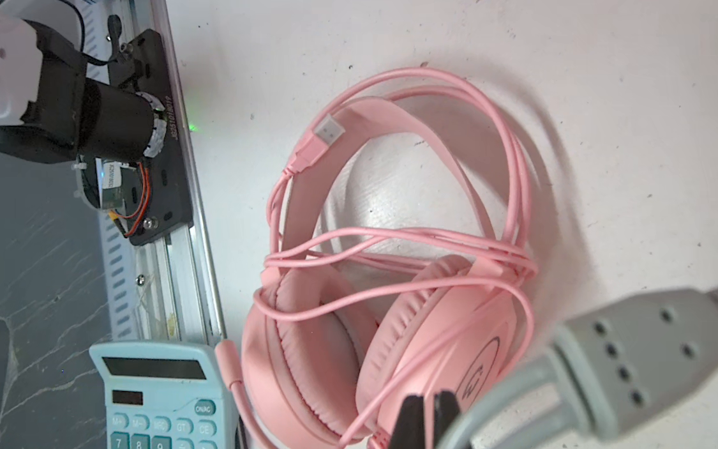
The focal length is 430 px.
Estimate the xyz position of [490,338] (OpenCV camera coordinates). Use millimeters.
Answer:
(67, 54, 217)

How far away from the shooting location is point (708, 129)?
21.9 centimetres

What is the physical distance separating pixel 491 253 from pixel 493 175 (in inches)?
3.23

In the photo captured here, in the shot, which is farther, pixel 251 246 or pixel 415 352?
pixel 251 246

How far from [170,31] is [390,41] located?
261 mm

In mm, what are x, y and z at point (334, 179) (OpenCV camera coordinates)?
(-17, -34, 333)

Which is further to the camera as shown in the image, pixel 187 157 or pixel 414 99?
pixel 187 157

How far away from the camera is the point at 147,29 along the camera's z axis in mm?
462

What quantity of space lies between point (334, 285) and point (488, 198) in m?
0.12

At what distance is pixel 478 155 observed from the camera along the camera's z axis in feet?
0.95

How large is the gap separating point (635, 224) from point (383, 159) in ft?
0.59

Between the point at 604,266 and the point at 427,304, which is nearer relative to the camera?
the point at 427,304

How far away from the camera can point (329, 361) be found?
0.814 feet

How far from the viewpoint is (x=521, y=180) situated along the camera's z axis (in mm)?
245

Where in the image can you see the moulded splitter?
(644, 359)

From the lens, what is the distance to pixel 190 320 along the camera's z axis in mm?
417

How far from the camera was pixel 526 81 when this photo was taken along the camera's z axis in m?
0.28

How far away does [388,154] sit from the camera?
12.88 inches
